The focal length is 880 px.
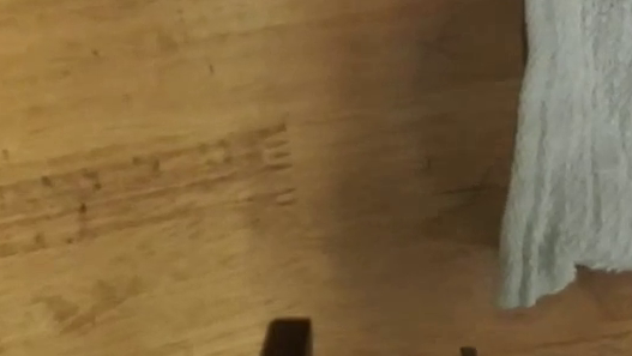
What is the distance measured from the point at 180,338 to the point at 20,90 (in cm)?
7.9

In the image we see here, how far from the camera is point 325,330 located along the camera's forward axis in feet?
0.797

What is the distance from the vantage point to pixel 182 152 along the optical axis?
23.9cm

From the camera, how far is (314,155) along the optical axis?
0.236m

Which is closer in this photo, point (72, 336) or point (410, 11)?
point (410, 11)

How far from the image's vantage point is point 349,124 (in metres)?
0.233

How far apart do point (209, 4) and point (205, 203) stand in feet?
0.171

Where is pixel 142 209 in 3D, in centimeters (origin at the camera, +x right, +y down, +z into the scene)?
(-4.7, 0.9, 24.2)

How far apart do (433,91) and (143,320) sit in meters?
0.102

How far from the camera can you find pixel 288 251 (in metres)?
0.240

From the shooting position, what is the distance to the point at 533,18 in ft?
0.662

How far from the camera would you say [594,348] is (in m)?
0.236

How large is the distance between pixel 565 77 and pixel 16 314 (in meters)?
0.162

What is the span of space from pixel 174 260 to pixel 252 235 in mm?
23

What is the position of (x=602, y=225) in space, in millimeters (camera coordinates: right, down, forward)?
(64, 11, 193)

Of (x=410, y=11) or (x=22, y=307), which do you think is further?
(x=22, y=307)

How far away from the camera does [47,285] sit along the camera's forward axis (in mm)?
249

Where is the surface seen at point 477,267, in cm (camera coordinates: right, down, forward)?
(4.4, 2.5, 23.6)

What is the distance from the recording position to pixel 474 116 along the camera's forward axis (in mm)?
230

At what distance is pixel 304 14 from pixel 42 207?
0.088m
